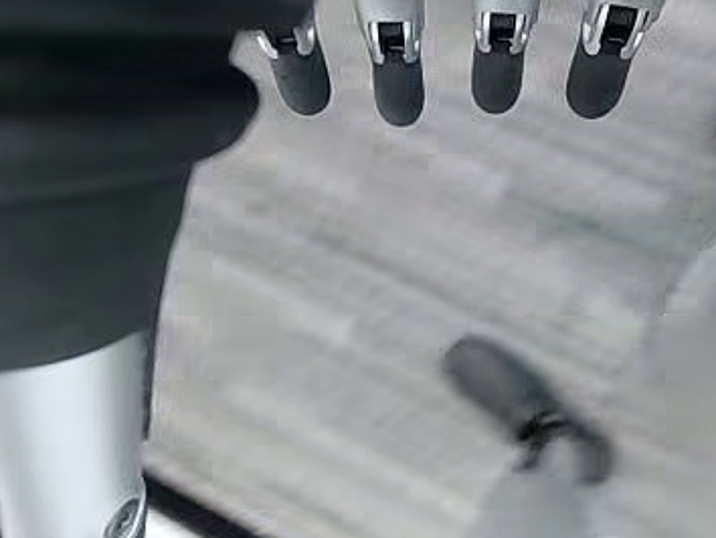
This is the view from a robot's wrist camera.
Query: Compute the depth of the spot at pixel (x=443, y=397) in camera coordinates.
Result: Estimated at 655 mm.
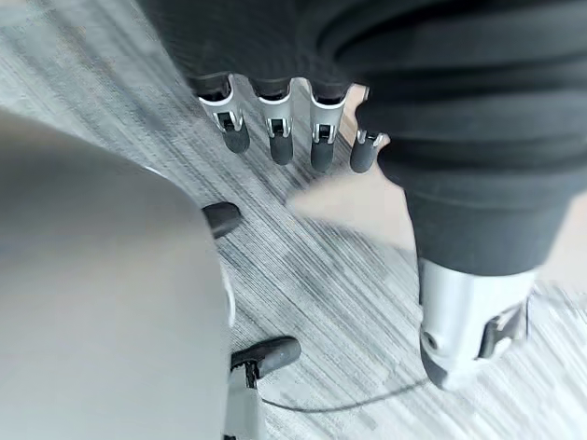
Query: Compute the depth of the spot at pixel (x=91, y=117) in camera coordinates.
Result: Estimated at 555 mm.
